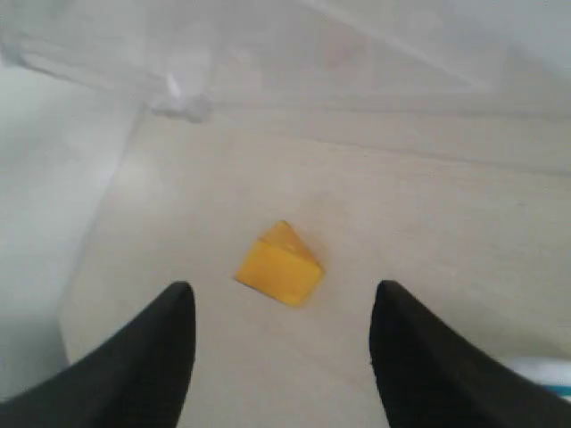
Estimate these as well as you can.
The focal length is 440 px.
**Looking at the picture, what's the actual width of the sponge?
(1) 5.2 cm
(2) 2.7 cm
(3) 1.4 cm
(4) 0.8 cm**
(1) 5.2 cm

**Checking: how far is the bottle at (546,370) from the sponge at (279,266)?
(1) 15.3 cm
(2) 7.2 cm**
(1) 15.3 cm

